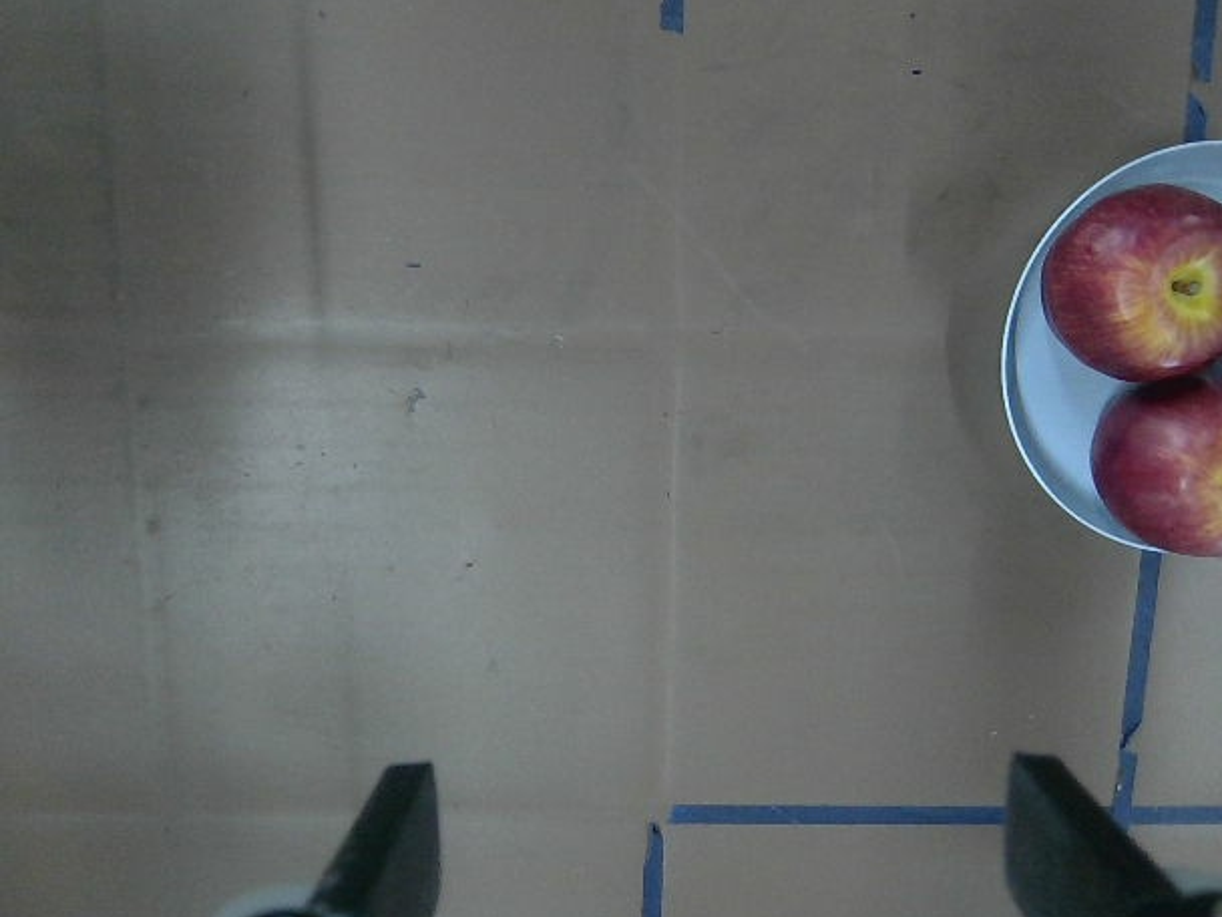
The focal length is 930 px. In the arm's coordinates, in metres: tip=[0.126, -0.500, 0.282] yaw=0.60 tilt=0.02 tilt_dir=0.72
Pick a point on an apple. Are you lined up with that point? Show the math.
Apple: pixel (1154, 274)
Spot straight below the gripper: (664, 509)
Offset right in the image: about 0.187 m
Offset up in the image: about 0.098 m
Image right, in the arm's axes = (cos(yaw), sin(yaw)) = (cos(0.60), sin(0.60)) = (0.825, 0.565)
Image up, in the arm's axes = (-sin(yaw), cos(yaw)) = (-0.565, 0.825)
Move = offset right * image right + offset up * image up = 0.187 * (0.825, 0.565) + 0.098 * (-0.565, 0.825) = (0.099, 0.187) m
New position = tip + move = (0.126, -0.500) + (0.099, 0.187) = (0.225, -0.313) m
Length of the move = sqrt(0.099^2 + 0.187^2) = 0.212 m
Lined up (within 0.02 m)? 0.212 >= 0.02, so no
